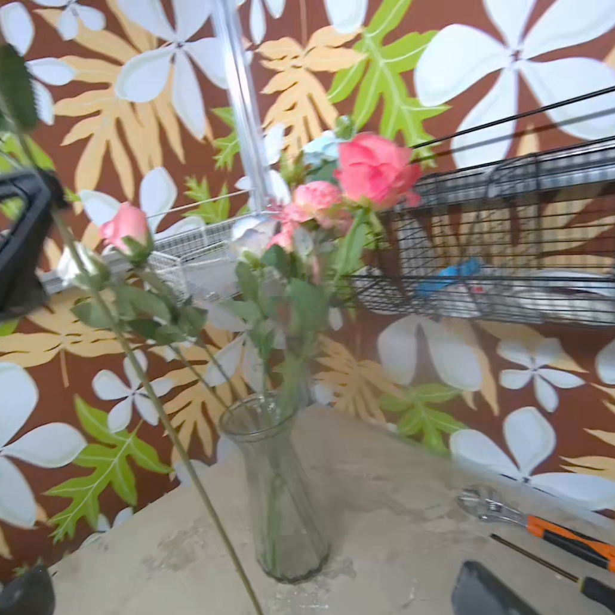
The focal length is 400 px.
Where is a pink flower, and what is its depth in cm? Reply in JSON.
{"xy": [378, 177], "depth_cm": 33.9}
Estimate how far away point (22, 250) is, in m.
0.202
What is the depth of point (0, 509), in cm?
66.2
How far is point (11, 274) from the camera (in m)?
0.205
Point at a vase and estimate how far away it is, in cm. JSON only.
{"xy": [291, 543], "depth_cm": 50.8}
